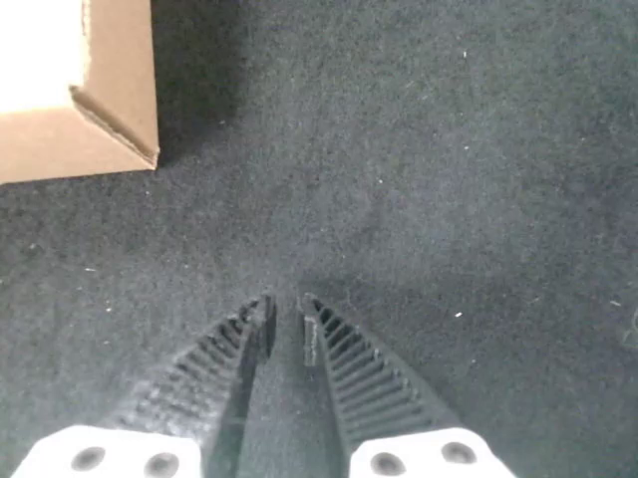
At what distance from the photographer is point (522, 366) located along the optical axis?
5.50 inches

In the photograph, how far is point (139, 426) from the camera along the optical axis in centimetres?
8.0

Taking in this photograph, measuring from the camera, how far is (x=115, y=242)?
145mm

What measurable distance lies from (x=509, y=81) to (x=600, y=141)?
0.034 meters

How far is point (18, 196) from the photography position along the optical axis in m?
0.146

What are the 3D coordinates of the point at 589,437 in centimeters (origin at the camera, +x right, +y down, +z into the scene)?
(8.2, 6.1, 13.4)

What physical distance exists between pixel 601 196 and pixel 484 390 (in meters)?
0.071

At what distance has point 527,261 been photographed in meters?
0.143

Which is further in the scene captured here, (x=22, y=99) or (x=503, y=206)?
(x=503, y=206)

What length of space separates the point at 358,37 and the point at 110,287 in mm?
115

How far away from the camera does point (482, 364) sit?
140mm

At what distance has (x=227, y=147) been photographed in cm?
14.8

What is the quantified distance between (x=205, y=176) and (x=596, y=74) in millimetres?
132

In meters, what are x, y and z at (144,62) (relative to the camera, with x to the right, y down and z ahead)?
(-0.051, -0.052, 0.136)

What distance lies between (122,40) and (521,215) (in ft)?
0.417

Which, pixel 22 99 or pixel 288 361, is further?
pixel 288 361

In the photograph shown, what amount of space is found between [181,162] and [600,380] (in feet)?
0.484

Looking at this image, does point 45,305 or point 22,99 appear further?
point 45,305

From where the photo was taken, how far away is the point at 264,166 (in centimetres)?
14.7

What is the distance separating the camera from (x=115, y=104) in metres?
0.111

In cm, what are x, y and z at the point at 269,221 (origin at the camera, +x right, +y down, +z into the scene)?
(-1.4, -0.4, 14.5)
